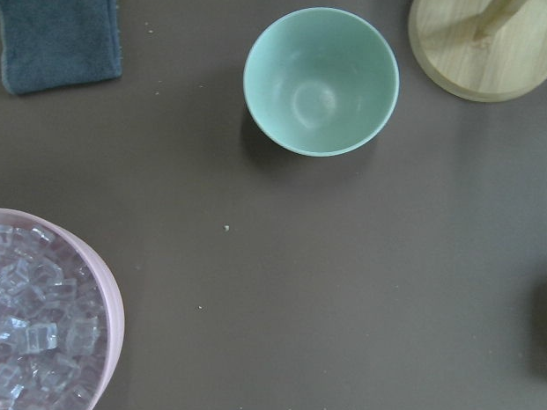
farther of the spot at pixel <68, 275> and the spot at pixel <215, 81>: spot at pixel <215, 81>
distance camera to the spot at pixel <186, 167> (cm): 41
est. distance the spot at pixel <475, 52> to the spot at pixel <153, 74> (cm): 32
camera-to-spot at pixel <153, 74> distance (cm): 42
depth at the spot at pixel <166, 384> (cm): 39
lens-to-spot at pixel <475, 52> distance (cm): 40
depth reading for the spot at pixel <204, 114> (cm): 42
